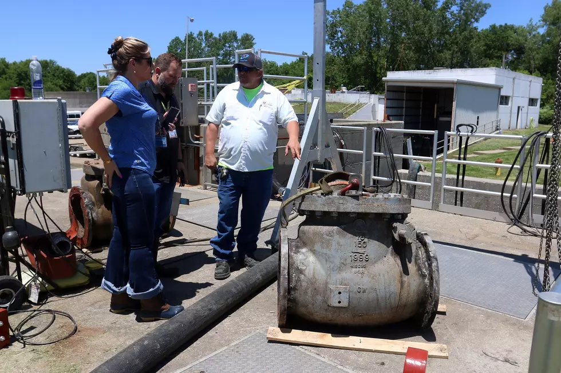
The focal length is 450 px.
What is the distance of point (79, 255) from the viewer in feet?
15.1

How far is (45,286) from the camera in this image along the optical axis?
3529 millimetres

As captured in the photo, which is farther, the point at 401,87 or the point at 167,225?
the point at 401,87

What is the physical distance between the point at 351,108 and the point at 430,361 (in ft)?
114

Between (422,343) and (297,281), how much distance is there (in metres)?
0.90

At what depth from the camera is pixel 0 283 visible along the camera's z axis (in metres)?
3.17

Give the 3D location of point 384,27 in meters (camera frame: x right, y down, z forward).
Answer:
(15.50, -23.74, 67.25)

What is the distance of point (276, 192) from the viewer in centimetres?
795

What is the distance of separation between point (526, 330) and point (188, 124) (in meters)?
6.33

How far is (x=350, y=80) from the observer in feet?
224

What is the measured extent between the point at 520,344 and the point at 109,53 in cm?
331

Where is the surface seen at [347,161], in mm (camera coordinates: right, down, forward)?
(1448, -547, 9789)

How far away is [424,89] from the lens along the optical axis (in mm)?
27344

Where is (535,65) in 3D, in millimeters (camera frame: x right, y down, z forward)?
(37732, -17871, 66688)

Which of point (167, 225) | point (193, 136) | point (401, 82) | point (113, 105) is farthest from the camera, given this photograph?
point (401, 82)

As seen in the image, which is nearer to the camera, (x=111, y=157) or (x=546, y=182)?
(x=111, y=157)

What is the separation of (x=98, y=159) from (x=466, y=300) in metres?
3.95

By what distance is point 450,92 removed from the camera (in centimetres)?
2789

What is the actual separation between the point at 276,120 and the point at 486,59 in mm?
77274

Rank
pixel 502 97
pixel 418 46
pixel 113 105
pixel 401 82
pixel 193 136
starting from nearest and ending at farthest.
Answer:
pixel 113 105 → pixel 193 136 → pixel 401 82 → pixel 502 97 → pixel 418 46

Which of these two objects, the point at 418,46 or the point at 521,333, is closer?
the point at 521,333

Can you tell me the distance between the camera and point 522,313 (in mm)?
3334

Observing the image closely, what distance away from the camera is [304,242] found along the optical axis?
9.83 feet
